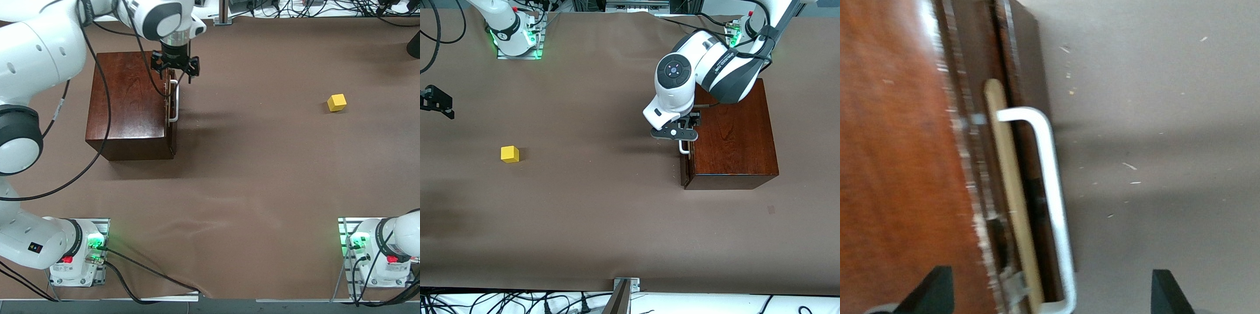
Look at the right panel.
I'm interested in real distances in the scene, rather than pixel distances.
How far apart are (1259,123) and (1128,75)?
145 mm

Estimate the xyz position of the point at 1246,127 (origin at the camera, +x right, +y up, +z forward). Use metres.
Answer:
(0.206, 0.031, 0.350)

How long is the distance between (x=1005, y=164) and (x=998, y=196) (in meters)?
0.02

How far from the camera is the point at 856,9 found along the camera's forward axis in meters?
0.17

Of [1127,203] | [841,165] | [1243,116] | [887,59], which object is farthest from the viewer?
[1127,203]

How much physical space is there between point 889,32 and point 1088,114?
0.777 feet

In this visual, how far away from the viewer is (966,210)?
0.621 feet

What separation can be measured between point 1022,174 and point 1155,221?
21.7 cm

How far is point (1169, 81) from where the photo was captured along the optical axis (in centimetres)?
35.0

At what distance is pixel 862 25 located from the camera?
17.1 cm

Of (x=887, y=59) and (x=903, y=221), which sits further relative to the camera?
(x=903, y=221)

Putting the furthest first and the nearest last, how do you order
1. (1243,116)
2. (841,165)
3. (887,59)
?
(1243,116)
(841,165)
(887,59)

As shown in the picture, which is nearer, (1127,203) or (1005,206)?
(1005,206)

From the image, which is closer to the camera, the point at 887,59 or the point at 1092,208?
the point at 887,59

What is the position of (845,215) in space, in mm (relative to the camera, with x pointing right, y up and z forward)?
(-121, -35, 202)

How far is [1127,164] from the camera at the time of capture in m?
0.38

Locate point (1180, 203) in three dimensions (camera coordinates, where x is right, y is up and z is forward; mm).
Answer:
(149, -54, 384)

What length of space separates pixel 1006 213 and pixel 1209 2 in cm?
28.2

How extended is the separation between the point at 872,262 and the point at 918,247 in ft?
0.11

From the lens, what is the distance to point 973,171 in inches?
7.33

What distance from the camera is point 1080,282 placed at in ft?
1.41

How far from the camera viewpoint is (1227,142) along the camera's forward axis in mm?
357

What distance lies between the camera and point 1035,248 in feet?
0.83
